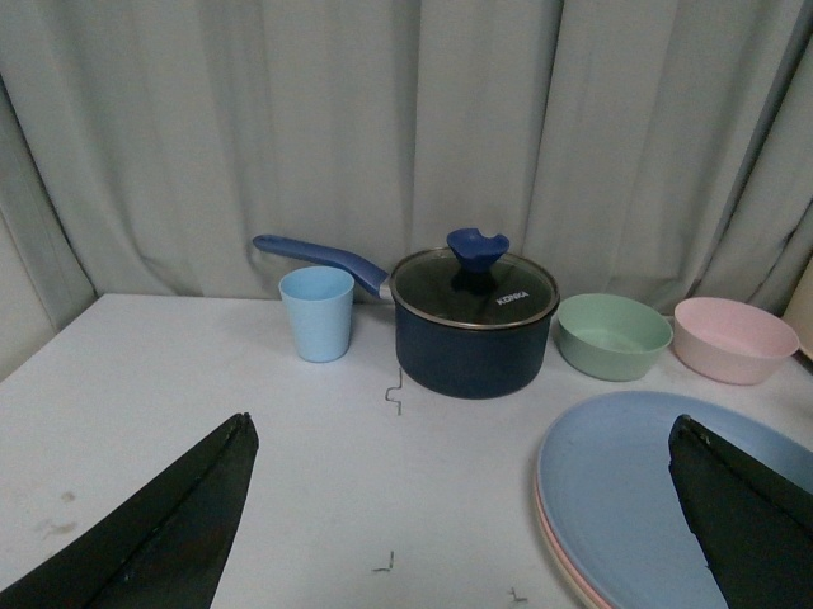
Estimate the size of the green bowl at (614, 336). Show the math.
Actual size ≈ 11.5 cm
Edges: (558, 336), (672, 336)
Size in pixels = 672 − 558 = 114 px
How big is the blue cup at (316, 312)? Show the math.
Actual size ≈ 10.3 cm
Edges: (316, 267), (316, 362)
Size in pixels = 362 − 267 = 95 px
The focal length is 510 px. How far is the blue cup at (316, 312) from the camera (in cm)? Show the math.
Distance from the camera = focal length × actual size ÷ size in pixels = 510 × 10.3 ÷ 95 = 55.3 cm
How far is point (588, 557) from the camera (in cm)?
34.4
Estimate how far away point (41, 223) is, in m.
0.56
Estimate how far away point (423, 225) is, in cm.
56.6
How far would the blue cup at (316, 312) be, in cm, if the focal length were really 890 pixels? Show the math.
Distance from the camera = focal length × actual size ÷ size in pixels = 890 × 10.3 ÷ 95 = 96.5 cm
